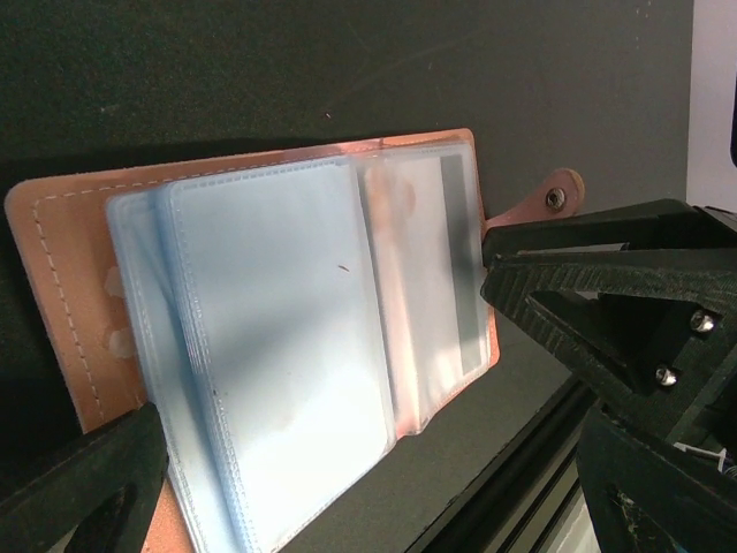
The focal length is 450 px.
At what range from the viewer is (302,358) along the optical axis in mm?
115

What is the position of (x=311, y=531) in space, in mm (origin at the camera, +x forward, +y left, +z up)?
(137, 18, -77)

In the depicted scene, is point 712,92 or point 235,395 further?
point 712,92

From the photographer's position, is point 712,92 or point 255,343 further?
point 712,92

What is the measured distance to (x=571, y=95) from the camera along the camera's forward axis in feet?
0.88

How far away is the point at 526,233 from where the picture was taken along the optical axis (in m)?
0.17

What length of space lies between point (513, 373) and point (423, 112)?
0.14 metres

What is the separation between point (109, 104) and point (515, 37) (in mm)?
189

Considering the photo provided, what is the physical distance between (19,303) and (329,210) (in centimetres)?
6.9

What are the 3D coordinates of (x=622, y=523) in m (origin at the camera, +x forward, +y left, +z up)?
(0.080, -0.045, -0.044)

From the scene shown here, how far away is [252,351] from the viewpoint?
0.341 feet

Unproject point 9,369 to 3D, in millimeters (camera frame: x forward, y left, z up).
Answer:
(81, 65, -16)

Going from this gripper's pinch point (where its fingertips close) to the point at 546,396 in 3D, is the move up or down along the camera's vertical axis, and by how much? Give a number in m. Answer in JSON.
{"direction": "down", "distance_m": 0.037}

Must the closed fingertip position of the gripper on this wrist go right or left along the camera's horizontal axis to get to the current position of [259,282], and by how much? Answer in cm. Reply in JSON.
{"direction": "left", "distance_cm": 2.6}

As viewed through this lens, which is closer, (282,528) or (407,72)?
(282,528)

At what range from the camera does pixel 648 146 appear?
1.366ft

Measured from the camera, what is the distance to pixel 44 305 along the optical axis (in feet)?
0.26

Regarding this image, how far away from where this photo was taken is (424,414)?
0.16m

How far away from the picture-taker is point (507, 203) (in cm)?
21.6

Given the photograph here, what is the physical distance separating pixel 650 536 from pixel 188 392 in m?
0.09

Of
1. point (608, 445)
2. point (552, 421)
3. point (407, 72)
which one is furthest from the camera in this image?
point (552, 421)

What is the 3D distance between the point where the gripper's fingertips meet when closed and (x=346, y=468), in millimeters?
43

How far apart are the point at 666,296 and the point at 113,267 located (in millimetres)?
144

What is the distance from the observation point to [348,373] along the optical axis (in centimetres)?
12.8

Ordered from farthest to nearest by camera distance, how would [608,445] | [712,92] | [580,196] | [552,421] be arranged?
[712,92]
[552,421]
[580,196]
[608,445]

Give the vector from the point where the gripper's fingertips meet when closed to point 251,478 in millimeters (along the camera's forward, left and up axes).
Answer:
(11, 29, -14)

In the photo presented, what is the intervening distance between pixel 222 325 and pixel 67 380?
0.098 ft
